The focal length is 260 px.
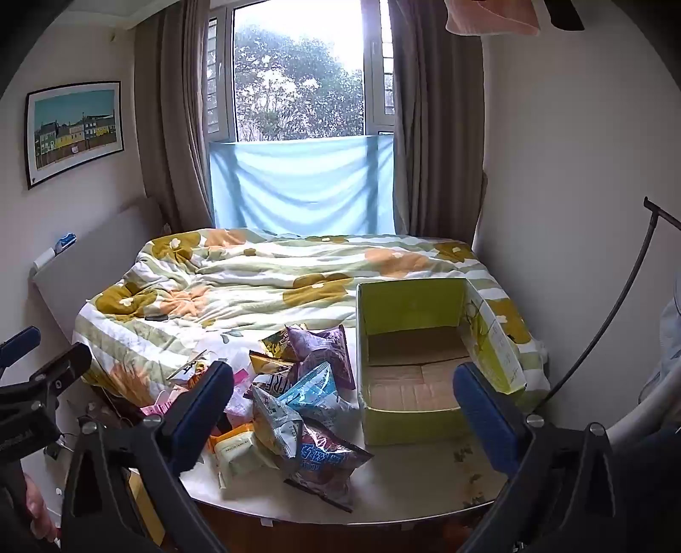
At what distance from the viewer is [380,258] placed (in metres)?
1.159

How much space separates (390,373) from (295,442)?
0.789 feet

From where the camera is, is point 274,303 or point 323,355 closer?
point 323,355

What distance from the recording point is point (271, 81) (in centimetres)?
119.7

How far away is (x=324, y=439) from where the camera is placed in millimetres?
317

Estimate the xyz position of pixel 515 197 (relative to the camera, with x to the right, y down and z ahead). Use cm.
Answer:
(83.6, -44.8, 98.8)

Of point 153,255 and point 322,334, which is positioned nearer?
point 322,334

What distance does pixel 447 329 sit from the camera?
0.568 metres

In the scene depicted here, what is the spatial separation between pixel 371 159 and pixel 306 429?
1.555 metres

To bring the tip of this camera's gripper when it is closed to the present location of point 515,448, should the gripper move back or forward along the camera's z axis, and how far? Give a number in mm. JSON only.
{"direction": "back", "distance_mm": 73}

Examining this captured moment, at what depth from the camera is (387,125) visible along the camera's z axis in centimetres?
136.1

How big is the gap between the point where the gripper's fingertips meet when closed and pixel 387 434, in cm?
27.0

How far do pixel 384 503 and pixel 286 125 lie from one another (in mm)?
1790

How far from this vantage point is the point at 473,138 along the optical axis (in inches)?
45.90

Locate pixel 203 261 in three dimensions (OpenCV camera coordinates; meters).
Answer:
(-0.736, -0.154, 1.240)

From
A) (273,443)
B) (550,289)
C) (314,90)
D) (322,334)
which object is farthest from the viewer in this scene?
(314,90)

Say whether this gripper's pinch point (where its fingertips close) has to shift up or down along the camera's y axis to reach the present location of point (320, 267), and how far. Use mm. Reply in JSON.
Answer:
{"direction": "up", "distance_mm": 137}

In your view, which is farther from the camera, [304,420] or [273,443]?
[304,420]

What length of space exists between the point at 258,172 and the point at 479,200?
1.408 meters

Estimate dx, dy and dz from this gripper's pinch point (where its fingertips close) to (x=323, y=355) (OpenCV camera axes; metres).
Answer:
(-0.033, 0.077, 0.311)

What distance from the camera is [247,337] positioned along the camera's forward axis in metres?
0.589

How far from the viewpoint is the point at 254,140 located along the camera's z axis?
4.656 ft

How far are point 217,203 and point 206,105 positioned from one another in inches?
28.31

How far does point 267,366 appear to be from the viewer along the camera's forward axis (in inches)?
16.92

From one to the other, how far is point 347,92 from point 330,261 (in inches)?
42.97

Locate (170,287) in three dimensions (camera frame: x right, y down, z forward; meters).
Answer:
(-0.825, -0.012, 1.052)

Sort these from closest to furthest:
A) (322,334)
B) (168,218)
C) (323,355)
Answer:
(323,355)
(322,334)
(168,218)
